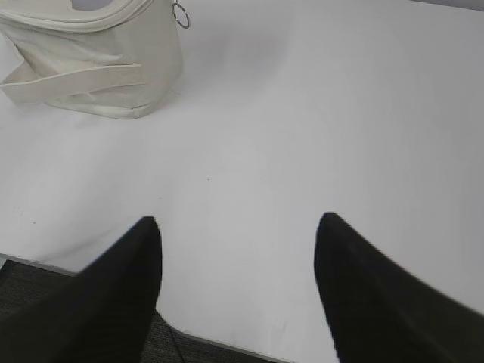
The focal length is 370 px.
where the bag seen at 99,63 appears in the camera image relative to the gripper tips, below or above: above
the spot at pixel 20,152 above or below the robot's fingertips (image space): above
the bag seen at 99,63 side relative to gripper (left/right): left
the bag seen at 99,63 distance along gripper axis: 299mm
